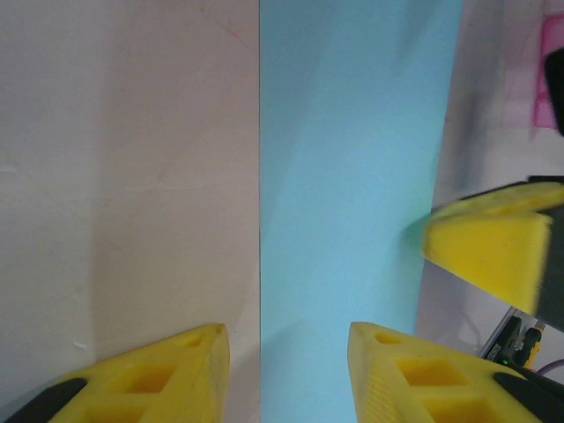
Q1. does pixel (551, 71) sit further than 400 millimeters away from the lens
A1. nope

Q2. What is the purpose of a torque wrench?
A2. A torque wrench is used to tighten a fastener to a specified torque.

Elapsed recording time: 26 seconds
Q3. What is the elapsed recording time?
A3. The elapsed recording time is 26 seconds.

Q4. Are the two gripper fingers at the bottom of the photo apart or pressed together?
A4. The two fingers are apart, with a clear gap between them.

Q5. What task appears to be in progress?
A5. Possibly handling or folding a flat sheet

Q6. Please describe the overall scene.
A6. The view looks down on a flat, pale beige area beside a light-blue strip, which meet along a straight edge. Yellow gripper fingers enter from the bottom, and another yellow and black piece of equipment extends in from the right. A pink object is partly visible at the upper right, and some dark items lie at the lower right.

